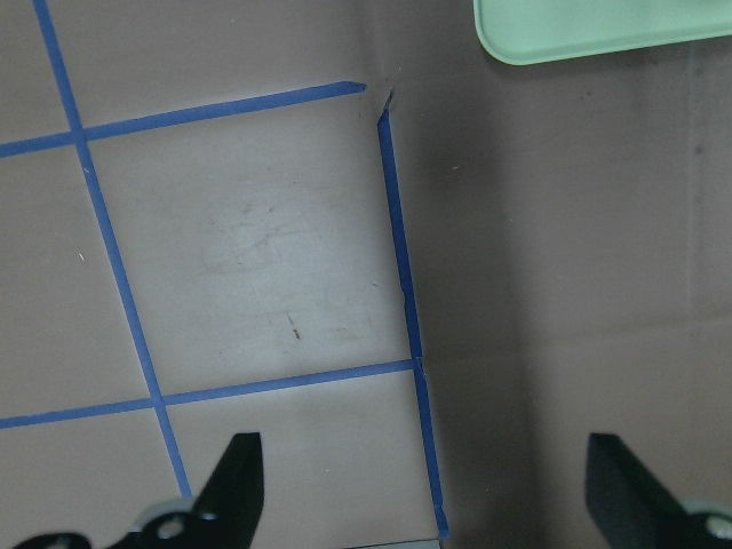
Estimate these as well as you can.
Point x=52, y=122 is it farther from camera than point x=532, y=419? no
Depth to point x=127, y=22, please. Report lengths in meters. About 0.411 metres.
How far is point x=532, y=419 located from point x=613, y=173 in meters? The distance is about 0.238 metres.
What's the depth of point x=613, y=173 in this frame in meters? That's 0.443 metres.
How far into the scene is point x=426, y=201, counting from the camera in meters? Looks like 0.451 metres.
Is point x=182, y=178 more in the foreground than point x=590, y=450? no
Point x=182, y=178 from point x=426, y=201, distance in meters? About 0.204 metres, straight-line.
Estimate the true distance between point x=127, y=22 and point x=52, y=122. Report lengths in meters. The distance is about 0.104 metres.
